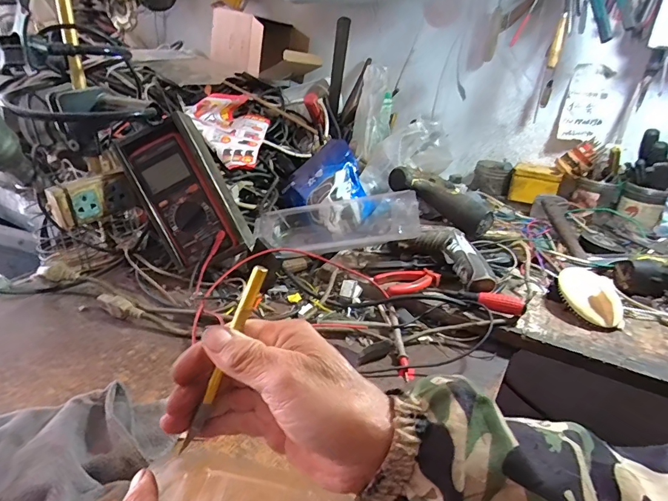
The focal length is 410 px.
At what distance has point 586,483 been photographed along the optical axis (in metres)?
0.229

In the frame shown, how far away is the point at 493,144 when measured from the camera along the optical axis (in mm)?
1087

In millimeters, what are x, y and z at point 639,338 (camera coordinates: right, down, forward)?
(392, 113, 529)

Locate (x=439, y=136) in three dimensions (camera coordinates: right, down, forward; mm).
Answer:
(231, -249, 897)

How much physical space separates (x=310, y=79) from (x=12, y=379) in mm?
988

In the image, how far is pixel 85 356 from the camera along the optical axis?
45.3 centimetres

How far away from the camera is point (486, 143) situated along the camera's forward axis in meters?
1.096

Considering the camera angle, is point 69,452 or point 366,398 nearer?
point 366,398

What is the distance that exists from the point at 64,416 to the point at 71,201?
0.993ft

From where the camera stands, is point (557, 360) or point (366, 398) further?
point (557, 360)

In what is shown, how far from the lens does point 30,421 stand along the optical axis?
13.49 inches

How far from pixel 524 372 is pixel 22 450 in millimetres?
528

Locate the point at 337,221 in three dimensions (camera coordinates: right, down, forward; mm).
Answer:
(6, -47, 679)

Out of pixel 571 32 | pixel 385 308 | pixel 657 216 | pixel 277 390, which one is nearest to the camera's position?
pixel 277 390

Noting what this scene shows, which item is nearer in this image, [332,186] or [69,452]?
[69,452]

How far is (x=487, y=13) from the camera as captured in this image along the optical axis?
957 mm

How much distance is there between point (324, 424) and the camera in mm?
211

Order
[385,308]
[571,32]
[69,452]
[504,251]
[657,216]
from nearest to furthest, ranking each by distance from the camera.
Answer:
[69,452] → [385,308] → [504,251] → [657,216] → [571,32]

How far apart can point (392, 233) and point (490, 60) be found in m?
0.676

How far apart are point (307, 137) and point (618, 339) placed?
757 millimetres

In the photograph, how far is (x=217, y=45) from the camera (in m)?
1.114

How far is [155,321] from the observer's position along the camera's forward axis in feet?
1.653

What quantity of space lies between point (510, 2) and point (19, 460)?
3.765 feet
